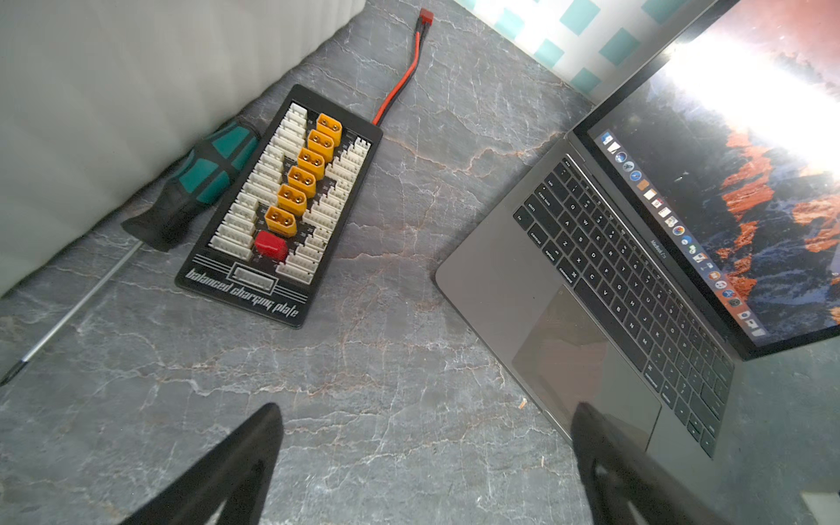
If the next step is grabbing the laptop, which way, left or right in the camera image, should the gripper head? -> right
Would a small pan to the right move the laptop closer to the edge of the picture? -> no
